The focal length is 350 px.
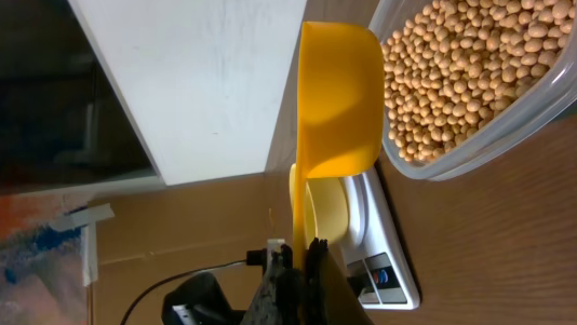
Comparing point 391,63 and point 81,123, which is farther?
point 81,123

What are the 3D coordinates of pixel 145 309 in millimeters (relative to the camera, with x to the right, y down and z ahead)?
(-437, 449, 1086)

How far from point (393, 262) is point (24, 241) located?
3.917 ft

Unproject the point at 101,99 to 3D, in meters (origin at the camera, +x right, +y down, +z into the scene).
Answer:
(-0.689, -0.231, 1.282)

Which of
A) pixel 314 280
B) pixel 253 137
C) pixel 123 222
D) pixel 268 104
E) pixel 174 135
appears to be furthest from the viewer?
pixel 123 222

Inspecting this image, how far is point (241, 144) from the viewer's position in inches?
41.17

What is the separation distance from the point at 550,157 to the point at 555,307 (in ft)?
0.307

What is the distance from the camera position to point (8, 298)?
41.29 inches

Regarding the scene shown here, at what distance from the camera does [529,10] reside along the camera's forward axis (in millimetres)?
170

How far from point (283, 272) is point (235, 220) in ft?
3.796

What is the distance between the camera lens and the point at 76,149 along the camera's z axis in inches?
47.62

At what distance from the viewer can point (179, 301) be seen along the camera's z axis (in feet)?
1.295

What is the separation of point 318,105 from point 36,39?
161.0 centimetres

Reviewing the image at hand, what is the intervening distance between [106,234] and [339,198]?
0.988 m

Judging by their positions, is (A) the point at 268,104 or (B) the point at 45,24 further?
(B) the point at 45,24

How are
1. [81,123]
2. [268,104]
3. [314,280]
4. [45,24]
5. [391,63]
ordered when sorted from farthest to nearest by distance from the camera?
[45,24] > [81,123] > [268,104] > [391,63] > [314,280]

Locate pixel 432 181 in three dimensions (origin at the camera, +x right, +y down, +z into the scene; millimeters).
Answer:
(131, 18, 317)

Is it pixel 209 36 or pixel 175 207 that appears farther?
pixel 175 207

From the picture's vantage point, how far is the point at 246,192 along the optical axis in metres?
1.260

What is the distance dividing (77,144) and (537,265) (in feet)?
4.404

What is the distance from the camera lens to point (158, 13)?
0.553 metres

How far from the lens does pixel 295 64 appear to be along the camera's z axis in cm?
70.3

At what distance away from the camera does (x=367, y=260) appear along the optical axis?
0.433 metres
